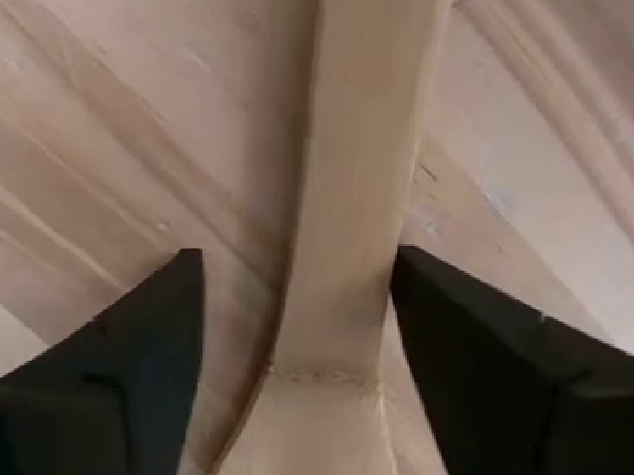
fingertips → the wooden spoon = 3.2 cm
